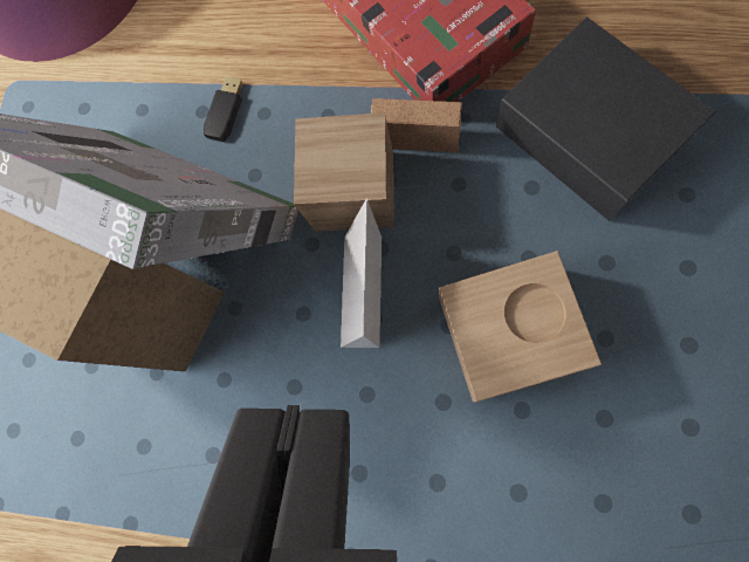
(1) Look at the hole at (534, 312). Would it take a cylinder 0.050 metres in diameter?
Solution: no
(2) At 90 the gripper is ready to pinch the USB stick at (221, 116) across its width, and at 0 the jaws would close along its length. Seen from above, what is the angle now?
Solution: 75 deg
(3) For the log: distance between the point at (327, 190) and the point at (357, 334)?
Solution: 0.084 metres
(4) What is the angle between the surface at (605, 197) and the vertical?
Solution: 0 deg
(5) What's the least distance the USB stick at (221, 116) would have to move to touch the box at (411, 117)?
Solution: 0.101 metres
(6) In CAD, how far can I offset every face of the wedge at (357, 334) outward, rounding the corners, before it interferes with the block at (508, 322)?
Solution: 0.037 metres
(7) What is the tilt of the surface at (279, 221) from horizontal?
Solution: 90 deg
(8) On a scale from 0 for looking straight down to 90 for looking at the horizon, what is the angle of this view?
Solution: 14 deg
